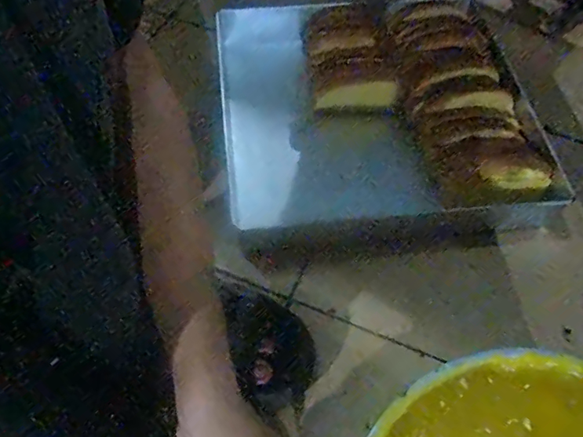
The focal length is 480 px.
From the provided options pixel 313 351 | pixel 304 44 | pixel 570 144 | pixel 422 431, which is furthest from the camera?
pixel 304 44

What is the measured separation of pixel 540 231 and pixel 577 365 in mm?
339

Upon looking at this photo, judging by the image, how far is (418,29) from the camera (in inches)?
30.94

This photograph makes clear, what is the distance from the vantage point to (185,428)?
0.936 ft

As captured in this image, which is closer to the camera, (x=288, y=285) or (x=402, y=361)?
(x=402, y=361)

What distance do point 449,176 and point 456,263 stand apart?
0.446 feet

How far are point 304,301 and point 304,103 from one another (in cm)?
37.3

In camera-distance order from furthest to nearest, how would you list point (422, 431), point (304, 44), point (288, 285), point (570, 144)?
point (304, 44) > point (570, 144) > point (288, 285) > point (422, 431)

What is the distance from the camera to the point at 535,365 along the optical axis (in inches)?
13.52

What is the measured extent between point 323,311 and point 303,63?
45.5 cm

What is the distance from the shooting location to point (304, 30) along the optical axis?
83.2 centimetres

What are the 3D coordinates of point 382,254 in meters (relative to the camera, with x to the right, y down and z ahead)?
(0.120, 0.049, 0.636)

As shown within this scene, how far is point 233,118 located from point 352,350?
0.37 meters

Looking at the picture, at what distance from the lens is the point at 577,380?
0.34 m

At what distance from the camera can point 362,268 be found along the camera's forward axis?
62.1 cm

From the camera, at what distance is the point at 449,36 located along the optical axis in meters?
0.77

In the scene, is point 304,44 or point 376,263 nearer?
point 376,263

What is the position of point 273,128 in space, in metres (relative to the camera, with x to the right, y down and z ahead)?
(-0.026, -0.130, 0.720)

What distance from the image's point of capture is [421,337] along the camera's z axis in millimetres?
544

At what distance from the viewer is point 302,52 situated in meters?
0.84

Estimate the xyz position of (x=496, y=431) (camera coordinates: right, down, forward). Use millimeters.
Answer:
(141, 147, 323)

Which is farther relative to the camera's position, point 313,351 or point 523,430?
point 313,351

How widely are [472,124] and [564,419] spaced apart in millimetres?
440
